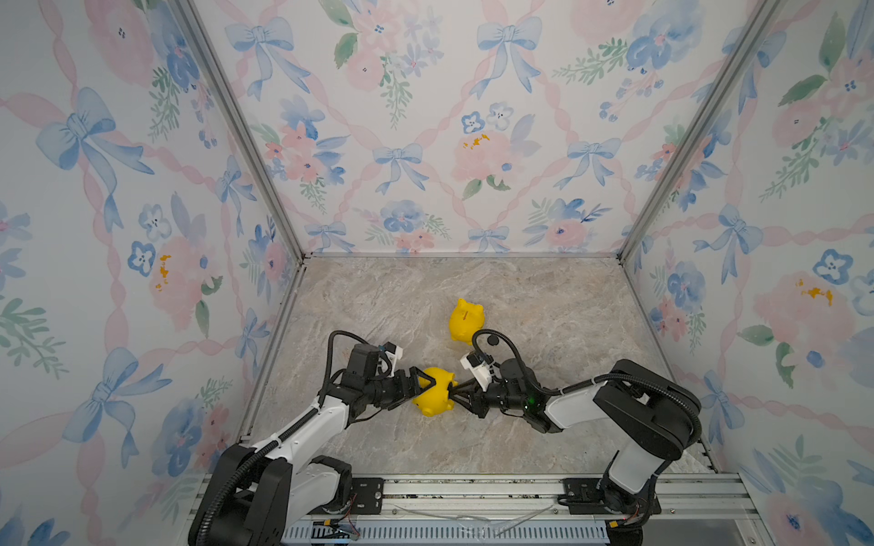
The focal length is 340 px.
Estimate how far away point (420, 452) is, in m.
0.822
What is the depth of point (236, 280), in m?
0.903
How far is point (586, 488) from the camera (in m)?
0.766
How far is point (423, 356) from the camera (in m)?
0.983
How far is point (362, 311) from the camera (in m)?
1.079
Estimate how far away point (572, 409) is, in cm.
61.6
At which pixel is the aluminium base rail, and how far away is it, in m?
(456, 503), 0.752 m
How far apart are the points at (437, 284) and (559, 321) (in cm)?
40.9
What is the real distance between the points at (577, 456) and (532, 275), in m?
0.581
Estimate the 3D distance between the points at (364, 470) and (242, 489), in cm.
38.0
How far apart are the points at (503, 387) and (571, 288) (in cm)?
52.5
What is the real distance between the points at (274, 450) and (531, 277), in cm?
93.2
